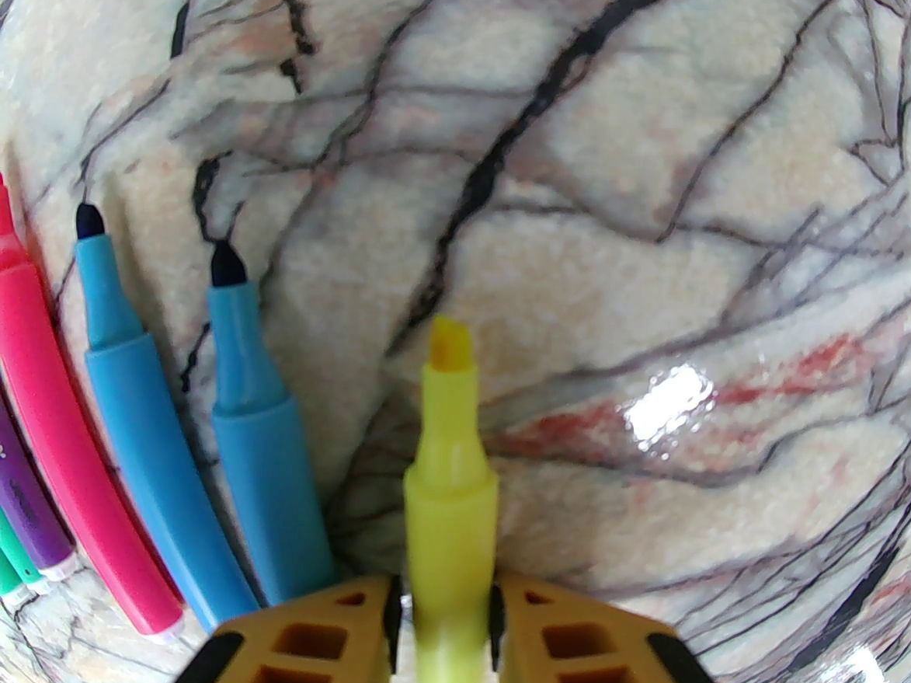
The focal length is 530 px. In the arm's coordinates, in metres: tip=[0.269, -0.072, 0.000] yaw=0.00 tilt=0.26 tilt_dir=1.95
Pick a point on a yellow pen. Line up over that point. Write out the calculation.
Yellow pen: pixel (450, 482)
Where the gripper would land: (459, 554)
Offset right in the image ≈ 0.000 m
Offset up in the image ≈ 0.027 m
Image right, in the arm's axes = (cos(yaw), sin(yaw)) = (cos(0.00), sin(0.00)) = (1.000, 0.000)
Image up, in the arm's axes = (-sin(yaw), cos(yaw)) = (0.000, 1.000)
Move = offset right × image right + offset up × image up = 0.000 × (1.000, 0.000) + 0.027 × (0.000, 1.000) = (0.000, 0.027) m
New position = tip + move = (0.269, -0.072) + (0.000, 0.027) = (0.269, -0.045) m
Distance to move = √(0.000² + 0.027²) = 0.027 m
Lined up before the move (within 0.02 m)? 0.027 ≥ 0.02, so no
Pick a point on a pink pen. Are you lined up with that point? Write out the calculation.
Pink pen: pixel (71, 463)
Where the gripper would land: (459, 554)
Offset right in the image ≈ -0.083 m
Offset up in the image ≈ 0.015 m
Image right, in the arm's axes = (cos(yaw), sin(yaw)) = (cos(0.00), sin(0.00)) = (1.000, 0.000)
Image up, in the arm's axes = (-sin(yaw), cos(yaw)) = (0.000, 1.000)
Move = offset right × image right + offset up × image up = -0.083 × (1.000, 0.000) + 0.015 × (0.000, 1.000) = (-0.083, 0.015) m
New position = tip + move = (0.269, -0.072) + (-0.083, 0.015) = (0.186, -0.057) m
Distance to move = √((-0.083)² + 0.015²) = 0.084 m
Lined up (within 0.02 m)? 0.084 ≥ 0.02, so no
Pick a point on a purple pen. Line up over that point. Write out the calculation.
Purple pen: pixel (36, 524)
Where the gripper would land: (459, 554)
Offset right in the image ≈ -0.113 m
Offset up in the image ≈ -0.012 m (measured in the arm's xy plane; from this camera angle, the point appears above the landing spot)
Image right, in the arm's axes = (cos(yaw), sin(yaw)) = (cos(0.00), sin(0.00)) = (1.000, 0.000)
Image up, in the arm's axes = (-sin(yaw), cos(yaw)) = (0.000, 1.000)
Move = offset right × image right + offset up × image up = -0.113 × (1.000, 0.000) + (-0.012) × (0.000, 1.000) = (-0.113, -0.012) m
New position = tip + move = (0.269, -0.072) + (-0.113, -0.012) = (0.156, -0.084) m
Distance to move = √((-0.113)² + (-0.012)²) = 0.114 m
Lined up before the move (within 0.02 m)? 0.114 ≥ 0.02, so no
